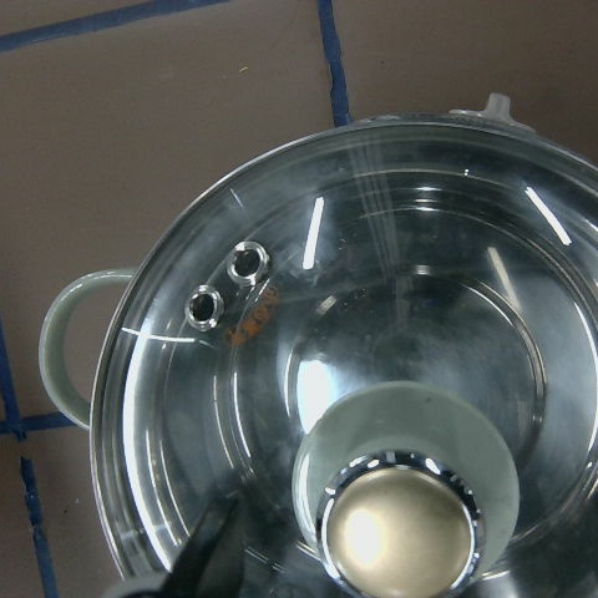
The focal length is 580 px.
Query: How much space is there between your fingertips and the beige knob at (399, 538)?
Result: approximately 0.5 inches
